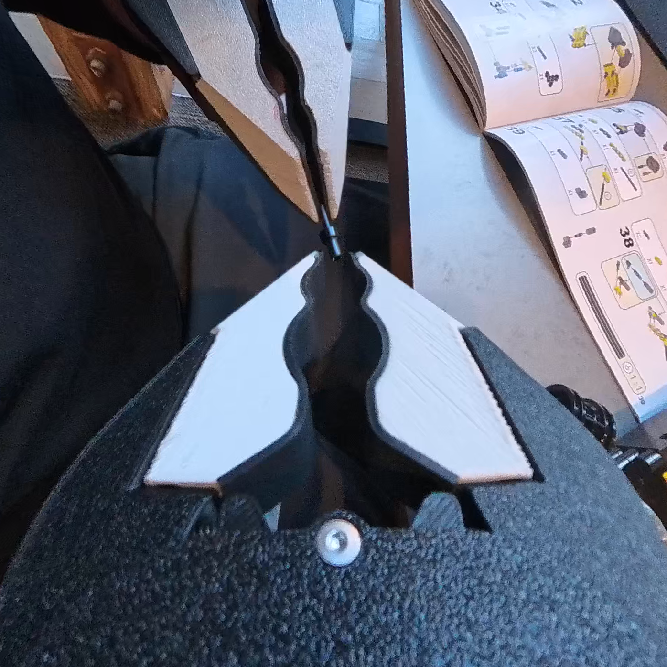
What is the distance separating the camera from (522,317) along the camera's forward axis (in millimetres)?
200

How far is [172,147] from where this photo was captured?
31.5cm

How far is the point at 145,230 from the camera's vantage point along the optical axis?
256 millimetres

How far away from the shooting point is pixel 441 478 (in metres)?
0.066

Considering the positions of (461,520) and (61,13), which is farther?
(61,13)

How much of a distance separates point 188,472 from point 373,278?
2.88 inches

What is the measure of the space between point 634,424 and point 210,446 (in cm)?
21.7

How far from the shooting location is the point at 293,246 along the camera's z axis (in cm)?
30.5

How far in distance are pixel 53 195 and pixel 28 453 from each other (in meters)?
0.107

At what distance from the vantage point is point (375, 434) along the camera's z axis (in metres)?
0.074

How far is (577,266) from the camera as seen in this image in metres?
0.209

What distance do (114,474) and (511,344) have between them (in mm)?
182

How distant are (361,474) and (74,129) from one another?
9.77 inches

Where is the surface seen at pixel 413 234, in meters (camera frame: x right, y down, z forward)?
(0.043, -0.053, 0.199)

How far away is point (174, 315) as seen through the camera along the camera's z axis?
26.0 centimetres

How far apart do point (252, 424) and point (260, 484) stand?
0.41 inches

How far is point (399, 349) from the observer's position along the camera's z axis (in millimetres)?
91

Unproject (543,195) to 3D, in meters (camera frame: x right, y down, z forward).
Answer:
(0.118, -0.078, 0.205)

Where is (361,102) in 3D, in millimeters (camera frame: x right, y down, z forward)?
(80, -654, 1024)
